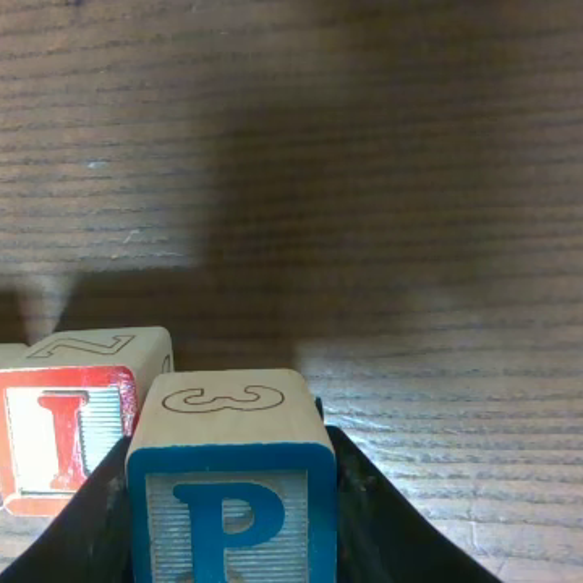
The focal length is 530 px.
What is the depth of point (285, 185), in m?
0.116
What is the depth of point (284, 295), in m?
0.120
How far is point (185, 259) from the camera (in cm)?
12.2
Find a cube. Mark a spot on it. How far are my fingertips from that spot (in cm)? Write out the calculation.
Where the fingertips would meet: pixel (217, 482), depth ≈ 9.5 cm
Cube: pixel (232, 476), depth ≈ 7.5 cm
Forward = object depth - fingertip depth = 7.5 - 9.5 = -2.0 cm
Right of the fingertips ≈ 0.2 cm
Down from the fingertips ≈ -0.8 cm
Straight-line distance = √(forward² + right² + down²) = √((-2.0)² + 0.2² + (-0.8)²) = 2.2 cm
